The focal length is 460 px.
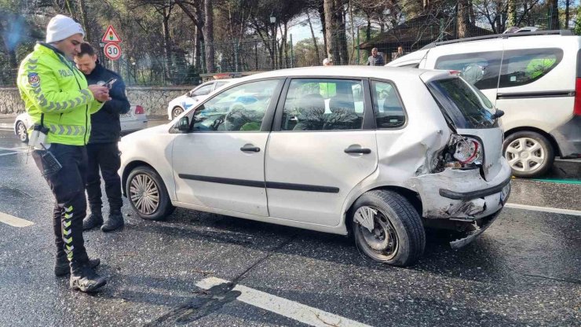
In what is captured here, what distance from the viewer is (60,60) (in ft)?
10.9

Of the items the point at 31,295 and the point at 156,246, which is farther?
the point at 156,246

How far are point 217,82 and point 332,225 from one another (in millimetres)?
11095

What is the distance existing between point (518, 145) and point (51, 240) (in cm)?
596

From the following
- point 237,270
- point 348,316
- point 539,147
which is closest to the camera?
point 348,316

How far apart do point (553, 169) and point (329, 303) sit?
17.5ft

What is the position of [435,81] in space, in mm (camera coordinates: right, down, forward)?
(1176, -666, 3695)

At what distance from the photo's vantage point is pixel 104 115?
4613 mm

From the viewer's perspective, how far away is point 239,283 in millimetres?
3469

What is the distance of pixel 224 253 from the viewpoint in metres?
4.06

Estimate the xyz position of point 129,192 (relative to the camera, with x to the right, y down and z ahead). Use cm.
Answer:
(-181, 33, 512)

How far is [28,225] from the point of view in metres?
5.06

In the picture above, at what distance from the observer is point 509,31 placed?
7016 millimetres

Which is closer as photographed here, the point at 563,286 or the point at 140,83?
the point at 563,286

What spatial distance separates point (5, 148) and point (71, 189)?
9892 mm

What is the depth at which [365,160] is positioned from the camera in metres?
3.57

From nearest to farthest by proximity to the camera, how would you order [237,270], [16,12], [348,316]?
[348,316]
[237,270]
[16,12]

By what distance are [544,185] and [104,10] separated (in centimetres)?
2538

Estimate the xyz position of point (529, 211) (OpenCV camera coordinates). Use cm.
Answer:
(260, 52, 495)

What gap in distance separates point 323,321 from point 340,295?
358 mm

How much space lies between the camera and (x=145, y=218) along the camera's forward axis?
504 centimetres

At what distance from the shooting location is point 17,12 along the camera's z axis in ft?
87.9

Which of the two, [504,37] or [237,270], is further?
[504,37]
